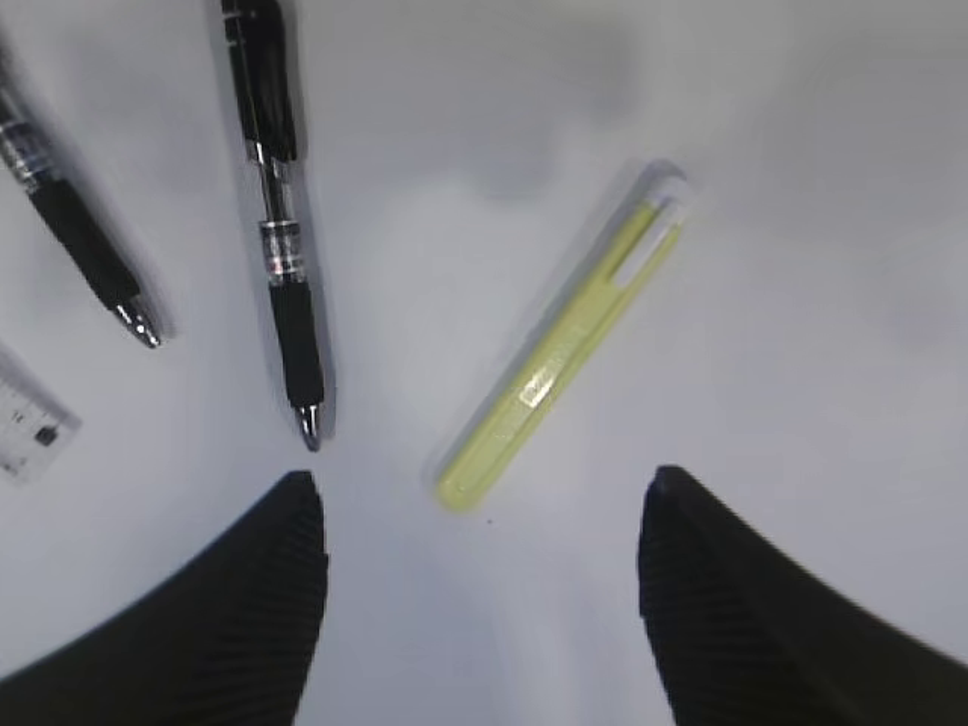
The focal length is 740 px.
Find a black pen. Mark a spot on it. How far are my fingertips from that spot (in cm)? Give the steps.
Where the fingertips would meet: at (480, 490), depth ≈ 12.1 cm
Black pen: at (24, 150), depth ≈ 21.2 cm
Forward = object depth - fingertip depth = 21.2 - 12.1 = 9.1 cm
Right of the fingertips ≈ -13.0 cm
Down from the fingertips ≈ -7.8 cm
Straight-line distance = √(forward² + right² + down²) = √(9.1² + (-13.0)² + (-7.8)²) = 17.7 cm
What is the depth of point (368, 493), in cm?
25.0
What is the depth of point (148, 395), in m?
0.238
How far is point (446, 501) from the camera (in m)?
0.245
